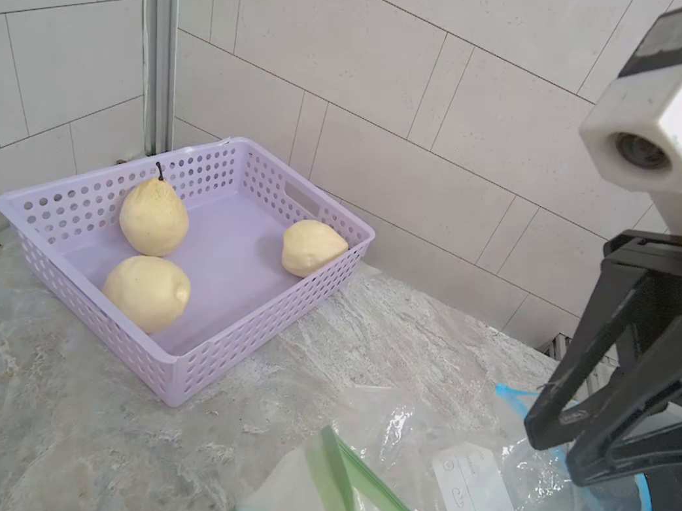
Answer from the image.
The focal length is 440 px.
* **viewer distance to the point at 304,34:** 24.2 inches
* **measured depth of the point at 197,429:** 15.7 inches
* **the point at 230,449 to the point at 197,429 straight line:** 1.4 inches
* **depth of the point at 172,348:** 17.9 inches
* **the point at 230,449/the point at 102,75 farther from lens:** the point at 102,75
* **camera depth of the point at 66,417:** 14.8 inches
